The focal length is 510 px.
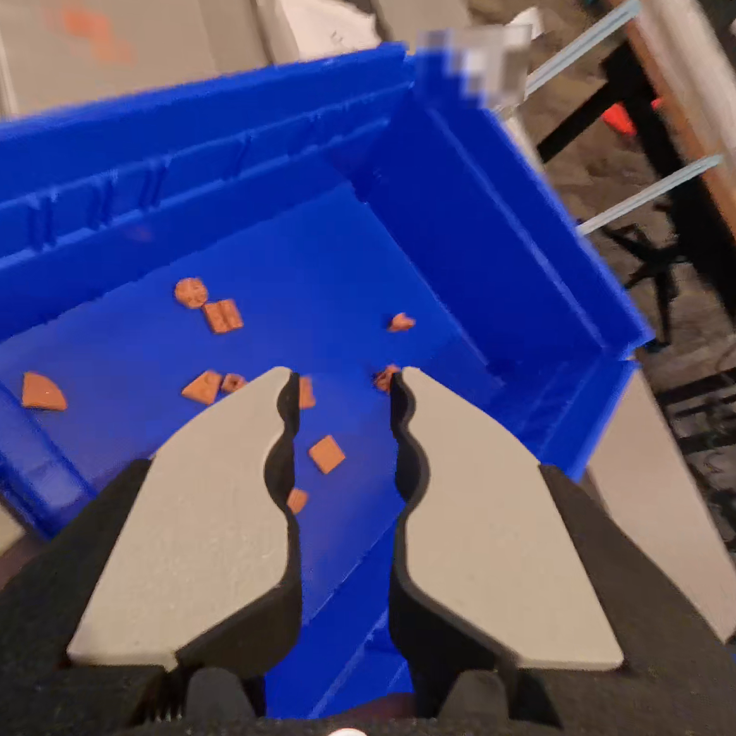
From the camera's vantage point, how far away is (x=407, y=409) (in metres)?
0.11

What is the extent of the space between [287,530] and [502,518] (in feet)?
0.12

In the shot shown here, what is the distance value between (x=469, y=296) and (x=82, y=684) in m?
0.34

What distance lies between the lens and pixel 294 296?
30.4 cm

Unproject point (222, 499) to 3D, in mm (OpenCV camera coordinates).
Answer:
(-24, 22, 83)

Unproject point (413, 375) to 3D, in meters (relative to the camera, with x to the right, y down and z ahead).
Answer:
(0.011, 0.002, 0.123)

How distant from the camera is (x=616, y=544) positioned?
79 mm

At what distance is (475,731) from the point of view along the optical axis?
0.05 m

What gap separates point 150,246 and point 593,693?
0.24 m

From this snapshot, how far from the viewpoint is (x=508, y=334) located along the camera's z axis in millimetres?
360

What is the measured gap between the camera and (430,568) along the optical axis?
0.07 meters

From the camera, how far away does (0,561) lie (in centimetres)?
18.1

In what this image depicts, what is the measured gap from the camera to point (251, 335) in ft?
0.91

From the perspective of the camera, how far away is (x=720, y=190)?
4.434 ft

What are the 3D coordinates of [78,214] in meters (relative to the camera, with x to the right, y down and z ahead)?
(-0.107, -0.056, 0.188)
